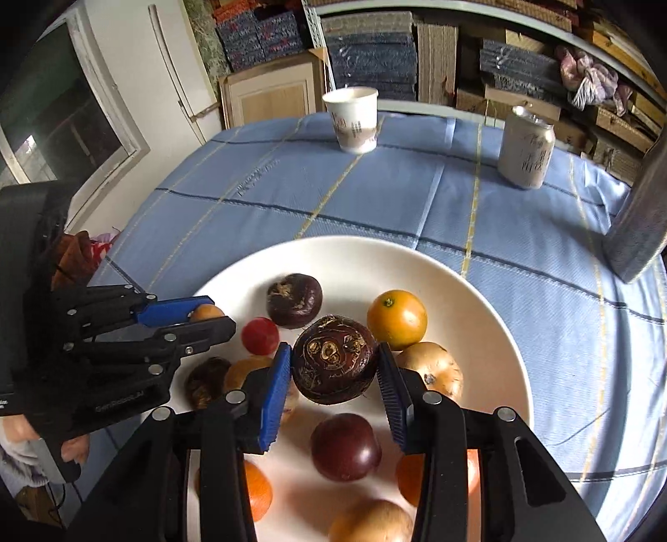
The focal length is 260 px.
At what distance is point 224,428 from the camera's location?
0.062 m

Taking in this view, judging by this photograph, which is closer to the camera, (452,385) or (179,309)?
(452,385)

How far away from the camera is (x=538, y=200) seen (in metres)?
0.223

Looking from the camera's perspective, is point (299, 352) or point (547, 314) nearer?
point (299, 352)

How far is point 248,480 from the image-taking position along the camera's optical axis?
10.3 centimetres

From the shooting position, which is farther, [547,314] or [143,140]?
[143,140]

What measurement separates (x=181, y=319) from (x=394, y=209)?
216 millimetres

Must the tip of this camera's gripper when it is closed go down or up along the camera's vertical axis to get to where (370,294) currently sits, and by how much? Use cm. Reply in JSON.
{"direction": "up", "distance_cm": 2.9}

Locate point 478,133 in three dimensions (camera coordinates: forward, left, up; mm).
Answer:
(298, -220, 232)

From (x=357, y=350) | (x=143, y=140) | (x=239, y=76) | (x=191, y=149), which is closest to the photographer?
(x=357, y=350)

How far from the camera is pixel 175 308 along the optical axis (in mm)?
153

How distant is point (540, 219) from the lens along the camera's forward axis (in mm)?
208

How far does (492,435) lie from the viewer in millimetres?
60

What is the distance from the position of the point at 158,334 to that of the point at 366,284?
5.60 inches

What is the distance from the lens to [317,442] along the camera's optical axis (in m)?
0.116

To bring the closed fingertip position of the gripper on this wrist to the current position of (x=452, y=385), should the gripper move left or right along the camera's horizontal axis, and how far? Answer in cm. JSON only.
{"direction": "right", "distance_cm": 6.1}

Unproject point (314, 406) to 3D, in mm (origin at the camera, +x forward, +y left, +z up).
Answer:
(153, 13, -79)

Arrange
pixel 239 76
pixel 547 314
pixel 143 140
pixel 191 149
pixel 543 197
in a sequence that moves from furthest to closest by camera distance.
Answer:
pixel 191 149, pixel 239 76, pixel 143 140, pixel 543 197, pixel 547 314

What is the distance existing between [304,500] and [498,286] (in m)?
0.214

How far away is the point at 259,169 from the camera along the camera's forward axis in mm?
348

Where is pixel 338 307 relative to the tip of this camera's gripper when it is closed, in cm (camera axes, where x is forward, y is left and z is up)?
(5.8, -0.1, 2.0)

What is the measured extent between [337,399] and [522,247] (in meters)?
0.214

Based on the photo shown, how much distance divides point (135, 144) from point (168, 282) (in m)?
1.221

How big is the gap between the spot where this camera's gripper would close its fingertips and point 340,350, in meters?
0.021

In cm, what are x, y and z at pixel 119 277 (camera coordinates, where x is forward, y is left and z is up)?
(28.1, 32.1, 1.0)

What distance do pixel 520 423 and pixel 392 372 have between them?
0.178 ft

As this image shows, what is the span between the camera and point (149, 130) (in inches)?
33.33
